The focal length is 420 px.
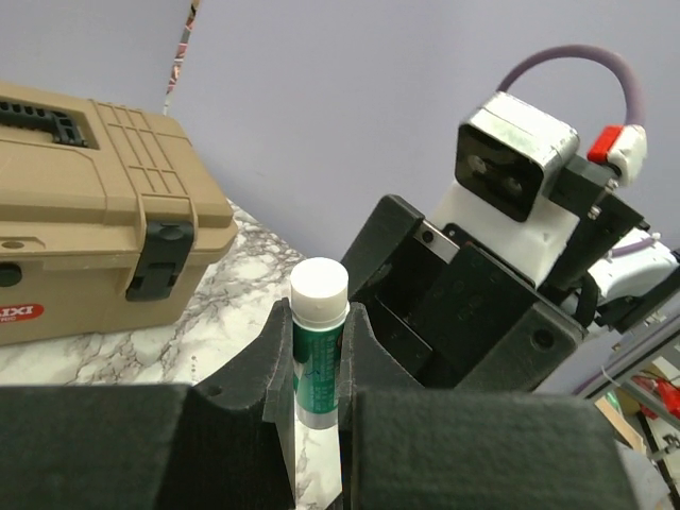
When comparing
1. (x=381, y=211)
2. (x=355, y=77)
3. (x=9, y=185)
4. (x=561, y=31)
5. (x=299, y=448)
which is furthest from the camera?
(x=355, y=77)

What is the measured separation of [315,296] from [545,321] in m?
0.095

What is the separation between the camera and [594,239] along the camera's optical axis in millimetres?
218

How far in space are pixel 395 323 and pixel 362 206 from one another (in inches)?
25.33

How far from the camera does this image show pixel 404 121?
74.5cm

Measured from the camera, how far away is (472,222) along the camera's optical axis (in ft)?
0.658

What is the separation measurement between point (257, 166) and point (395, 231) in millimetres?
761

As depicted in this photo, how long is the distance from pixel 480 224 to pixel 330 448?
1.549 feet

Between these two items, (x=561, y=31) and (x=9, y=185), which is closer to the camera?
(x=9, y=185)

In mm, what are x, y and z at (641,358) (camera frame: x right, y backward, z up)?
(523, -723, -173)

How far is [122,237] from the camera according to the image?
408mm

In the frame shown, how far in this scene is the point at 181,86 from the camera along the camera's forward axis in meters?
0.900

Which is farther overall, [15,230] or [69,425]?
[15,230]

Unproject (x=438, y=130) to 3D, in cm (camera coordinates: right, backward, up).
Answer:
(16.6, -72.8, 22.8)

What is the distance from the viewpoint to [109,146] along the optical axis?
0.450m

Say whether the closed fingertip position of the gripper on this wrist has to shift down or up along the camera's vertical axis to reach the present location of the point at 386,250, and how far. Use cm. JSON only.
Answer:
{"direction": "up", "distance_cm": 2.3}

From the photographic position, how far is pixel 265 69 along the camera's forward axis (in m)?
0.810

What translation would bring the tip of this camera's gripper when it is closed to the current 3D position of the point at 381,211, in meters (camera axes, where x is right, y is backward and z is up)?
(0.025, -0.045, 0.041)

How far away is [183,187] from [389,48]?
45.5 centimetres

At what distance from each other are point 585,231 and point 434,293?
0.305 feet

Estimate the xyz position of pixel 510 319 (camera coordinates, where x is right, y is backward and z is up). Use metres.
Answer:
(0.071, -0.176, -0.025)

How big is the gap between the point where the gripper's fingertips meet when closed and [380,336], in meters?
0.071

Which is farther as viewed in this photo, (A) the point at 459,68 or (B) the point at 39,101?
(A) the point at 459,68

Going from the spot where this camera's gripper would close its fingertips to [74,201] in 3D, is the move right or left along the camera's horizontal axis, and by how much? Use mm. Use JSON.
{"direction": "left", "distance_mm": 238}

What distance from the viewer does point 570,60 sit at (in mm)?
619

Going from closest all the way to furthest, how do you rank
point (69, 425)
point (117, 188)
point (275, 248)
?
point (69, 425), point (117, 188), point (275, 248)

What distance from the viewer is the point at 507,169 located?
0.557ft
